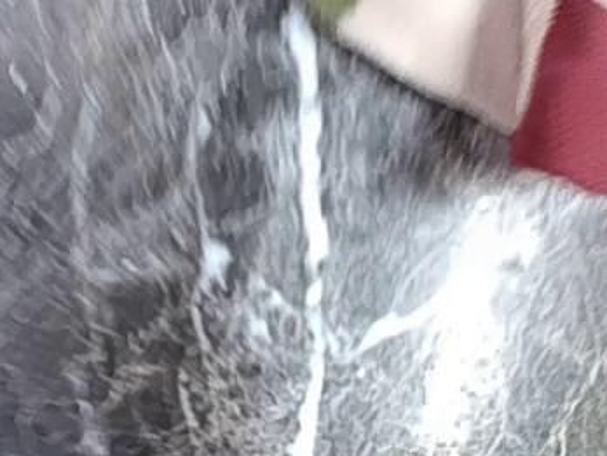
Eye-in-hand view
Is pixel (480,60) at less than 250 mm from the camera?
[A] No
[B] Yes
B
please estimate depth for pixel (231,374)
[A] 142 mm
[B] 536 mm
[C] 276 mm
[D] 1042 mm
A
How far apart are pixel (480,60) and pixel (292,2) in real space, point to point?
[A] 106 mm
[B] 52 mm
B
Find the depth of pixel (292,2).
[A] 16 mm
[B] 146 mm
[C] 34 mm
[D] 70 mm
B
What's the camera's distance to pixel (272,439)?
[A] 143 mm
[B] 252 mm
A
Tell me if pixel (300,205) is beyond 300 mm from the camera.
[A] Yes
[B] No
B
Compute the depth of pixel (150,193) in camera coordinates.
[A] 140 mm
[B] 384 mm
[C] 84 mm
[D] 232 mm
A
